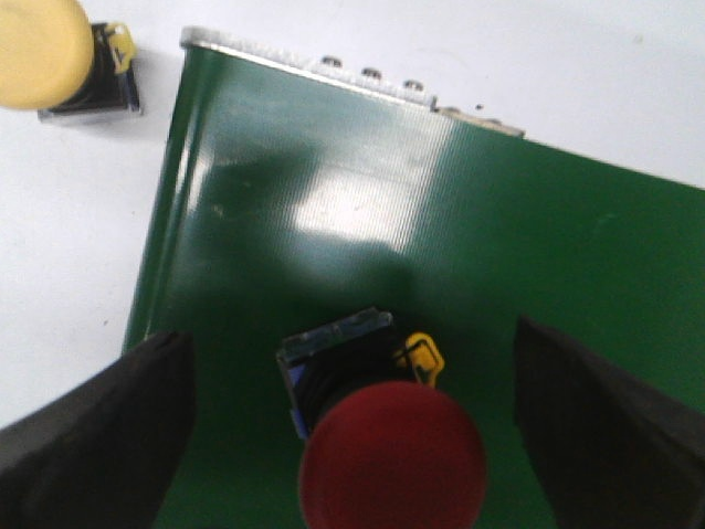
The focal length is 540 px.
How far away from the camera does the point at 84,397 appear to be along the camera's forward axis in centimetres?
8.2

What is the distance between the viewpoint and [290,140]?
17.0 cm

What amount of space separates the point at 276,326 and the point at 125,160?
109mm

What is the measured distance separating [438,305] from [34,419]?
0.429 ft

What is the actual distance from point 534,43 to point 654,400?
0.21 m

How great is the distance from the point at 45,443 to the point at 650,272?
19.1cm

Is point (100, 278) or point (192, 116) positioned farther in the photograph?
point (100, 278)

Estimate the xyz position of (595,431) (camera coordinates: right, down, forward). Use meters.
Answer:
(0.039, 0.027, 0.088)

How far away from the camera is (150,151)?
9.07 inches

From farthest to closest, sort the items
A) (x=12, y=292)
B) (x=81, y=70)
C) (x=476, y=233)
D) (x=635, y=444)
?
(x=12, y=292) > (x=476, y=233) > (x=81, y=70) > (x=635, y=444)

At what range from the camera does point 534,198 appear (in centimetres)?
18.4

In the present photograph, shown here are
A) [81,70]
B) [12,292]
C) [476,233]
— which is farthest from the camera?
[12,292]

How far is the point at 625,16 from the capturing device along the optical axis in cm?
25.5

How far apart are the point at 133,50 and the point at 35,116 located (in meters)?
0.06

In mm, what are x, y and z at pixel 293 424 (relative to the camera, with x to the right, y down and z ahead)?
(-20, 53, 182)

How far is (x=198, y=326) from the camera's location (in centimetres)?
17.4

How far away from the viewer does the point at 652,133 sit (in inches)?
10.41

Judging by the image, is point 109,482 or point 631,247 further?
point 631,247

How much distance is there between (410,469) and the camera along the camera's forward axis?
10.9 cm

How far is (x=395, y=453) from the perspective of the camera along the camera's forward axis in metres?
0.11

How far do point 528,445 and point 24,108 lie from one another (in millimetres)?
160

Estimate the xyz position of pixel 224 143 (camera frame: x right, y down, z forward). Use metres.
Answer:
(-0.040, -0.038, 0.167)

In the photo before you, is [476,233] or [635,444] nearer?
[635,444]
